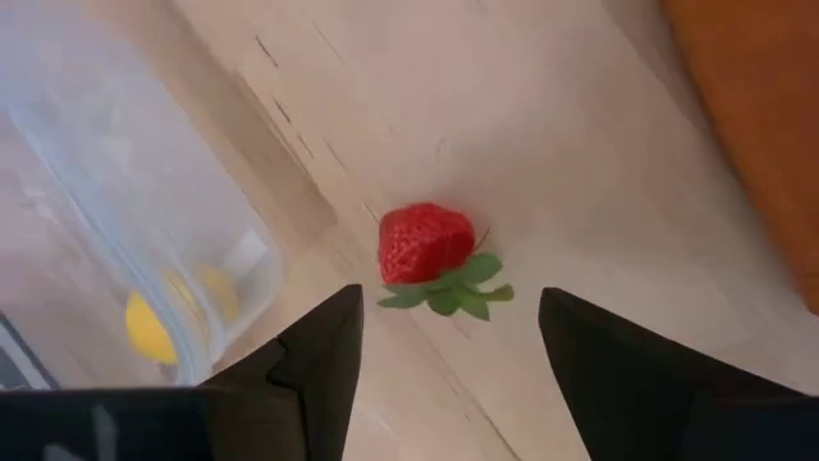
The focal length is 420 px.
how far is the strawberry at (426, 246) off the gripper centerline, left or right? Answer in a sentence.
Lining my fingers up with the strawberry at (426, 246) takes a sideways move of 0.005 m to the left.
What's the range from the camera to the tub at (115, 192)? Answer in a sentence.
The tub at (115, 192) appears at a camera distance of 0.227 m.
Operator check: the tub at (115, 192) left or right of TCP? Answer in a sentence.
To grasp the tub at (115, 192), the jaws have to slide left.
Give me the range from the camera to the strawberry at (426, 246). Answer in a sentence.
The camera's distance to the strawberry at (426, 246) comes out to 0.124 m.
